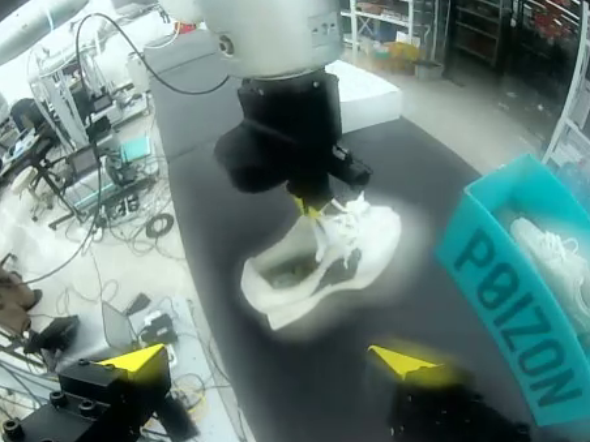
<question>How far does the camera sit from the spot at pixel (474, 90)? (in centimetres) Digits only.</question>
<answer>277.4</answer>
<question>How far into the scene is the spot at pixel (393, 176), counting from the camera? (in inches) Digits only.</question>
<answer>23.3</answer>
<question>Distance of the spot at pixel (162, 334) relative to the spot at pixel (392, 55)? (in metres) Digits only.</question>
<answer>3.467</answer>
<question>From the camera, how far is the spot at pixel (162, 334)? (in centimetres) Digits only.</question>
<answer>98.9</answer>
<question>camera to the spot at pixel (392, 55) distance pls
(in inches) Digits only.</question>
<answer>106.6</answer>
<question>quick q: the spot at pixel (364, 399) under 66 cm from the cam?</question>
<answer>yes</answer>
